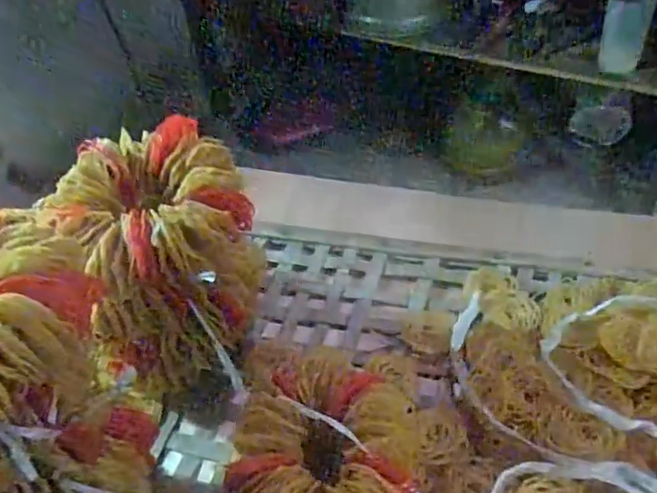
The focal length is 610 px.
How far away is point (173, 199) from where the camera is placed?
53.6cm

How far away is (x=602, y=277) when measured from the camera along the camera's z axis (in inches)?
27.21

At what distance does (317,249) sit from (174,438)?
0.280 meters

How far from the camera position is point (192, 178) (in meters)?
0.531

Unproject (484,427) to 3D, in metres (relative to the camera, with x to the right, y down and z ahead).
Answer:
(0.151, 0.174, 0.582)

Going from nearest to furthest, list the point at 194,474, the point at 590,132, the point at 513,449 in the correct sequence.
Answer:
the point at 513,449 → the point at 194,474 → the point at 590,132

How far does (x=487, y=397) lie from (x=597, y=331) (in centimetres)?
13.5

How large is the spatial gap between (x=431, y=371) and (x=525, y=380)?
98 millimetres

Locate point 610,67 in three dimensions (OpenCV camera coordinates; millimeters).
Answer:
(668, -424, 1406)

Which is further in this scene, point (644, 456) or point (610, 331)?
point (610, 331)

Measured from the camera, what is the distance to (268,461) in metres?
0.515

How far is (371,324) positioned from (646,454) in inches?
12.10

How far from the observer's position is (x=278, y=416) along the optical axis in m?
0.548

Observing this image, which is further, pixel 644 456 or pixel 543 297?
pixel 543 297

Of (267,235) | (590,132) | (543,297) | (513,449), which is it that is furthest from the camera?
(590,132)

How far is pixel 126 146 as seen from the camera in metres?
0.566

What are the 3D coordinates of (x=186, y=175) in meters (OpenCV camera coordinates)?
(-0.123, -0.062, 0.533)

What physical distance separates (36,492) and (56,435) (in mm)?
53

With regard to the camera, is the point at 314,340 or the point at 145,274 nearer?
the point at 145,274

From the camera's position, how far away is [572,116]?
1.500m

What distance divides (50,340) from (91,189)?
0.607 feet

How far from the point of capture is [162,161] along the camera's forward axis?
0.546 metres

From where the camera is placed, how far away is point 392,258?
2.505 ft
